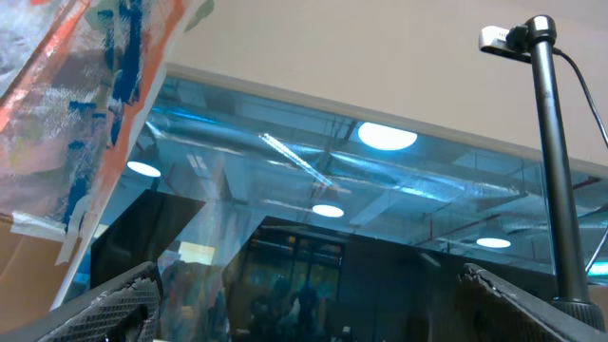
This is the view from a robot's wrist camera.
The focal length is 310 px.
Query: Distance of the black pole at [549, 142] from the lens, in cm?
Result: About 30.7 centimeters
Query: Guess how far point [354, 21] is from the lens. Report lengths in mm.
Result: About 1224 millimeters
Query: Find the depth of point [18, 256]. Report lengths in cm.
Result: About 70.1 centimeters
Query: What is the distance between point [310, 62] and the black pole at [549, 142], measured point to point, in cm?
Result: About 95.7 centimeters
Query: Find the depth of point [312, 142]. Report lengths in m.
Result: About 2.664 meters
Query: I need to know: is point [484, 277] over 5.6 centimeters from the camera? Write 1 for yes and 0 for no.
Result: 1
